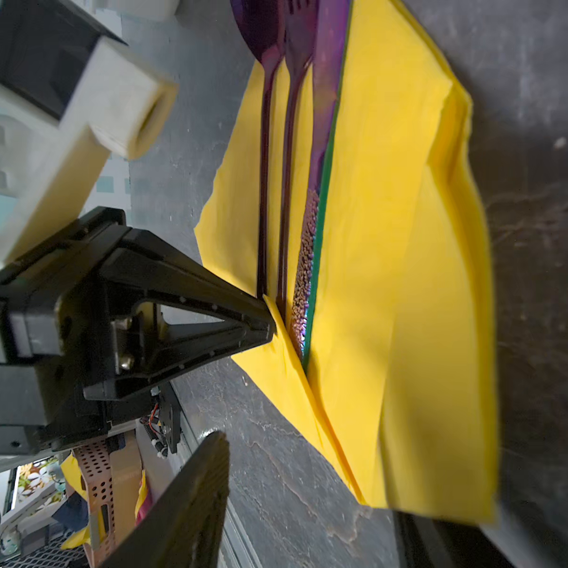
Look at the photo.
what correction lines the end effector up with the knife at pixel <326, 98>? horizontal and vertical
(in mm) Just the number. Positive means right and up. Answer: (9, 88)
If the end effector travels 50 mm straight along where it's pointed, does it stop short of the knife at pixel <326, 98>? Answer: Yes
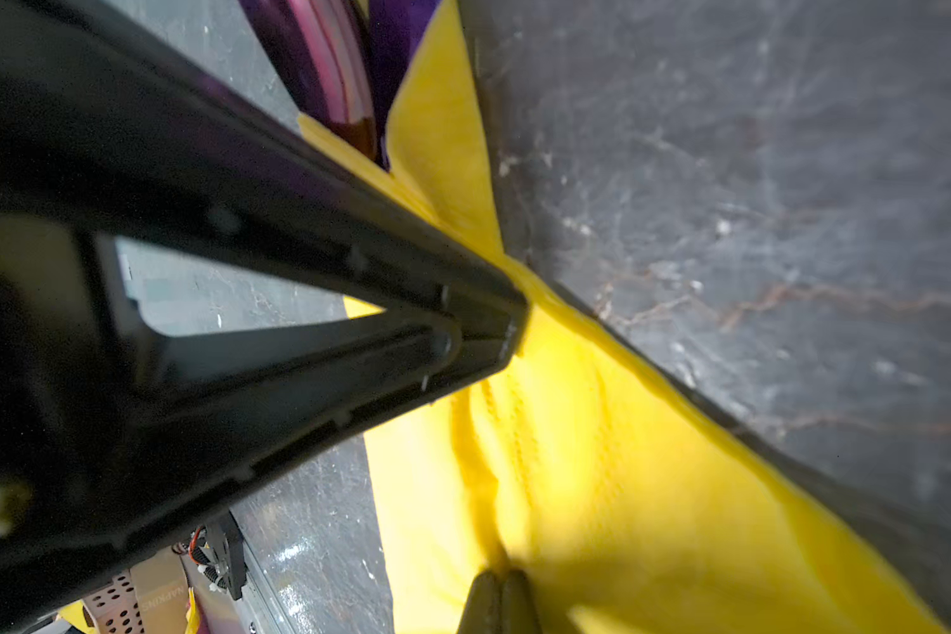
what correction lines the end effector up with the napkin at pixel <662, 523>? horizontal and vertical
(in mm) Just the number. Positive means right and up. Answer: (26, 36)
